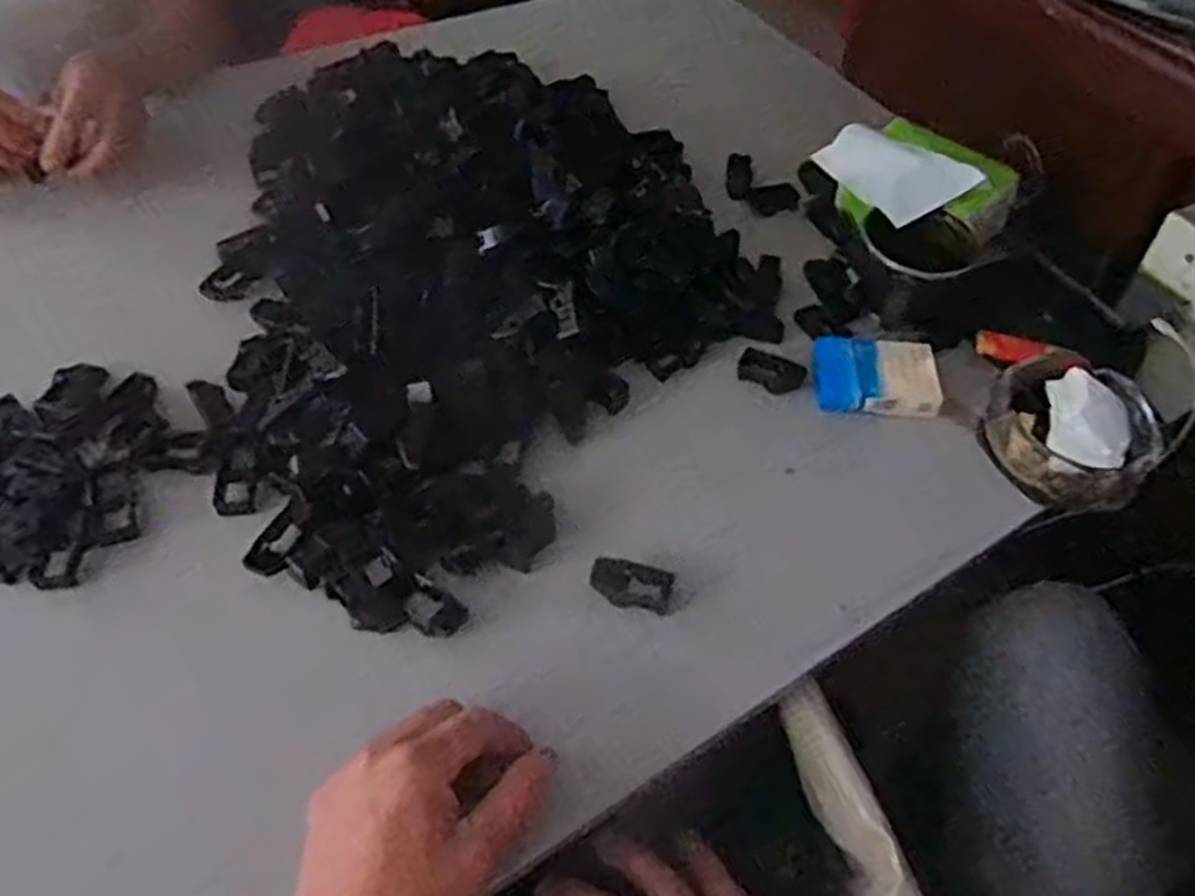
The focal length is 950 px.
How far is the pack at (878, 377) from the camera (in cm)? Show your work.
Opposite edges: (812, 373), (940, 380)
Real size ≈ 9.7 cm
Apparent size = √((940 - 812)² + (380 - 373)²) = 128 px
Depth = focal length · real size / apparent size = 950 · 9.7 / 128 = 72.0 cm
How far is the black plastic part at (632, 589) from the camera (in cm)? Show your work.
Opposite edges: (589, 574), (675, 596)
Real size ≈ 5.4 cm
Apparent size = √((675 - 589)² + (596 - 574)²) = 89 px
Depth = focal length · real size / apparent size = 950 · 5.4 / 89 = 57.6 cm
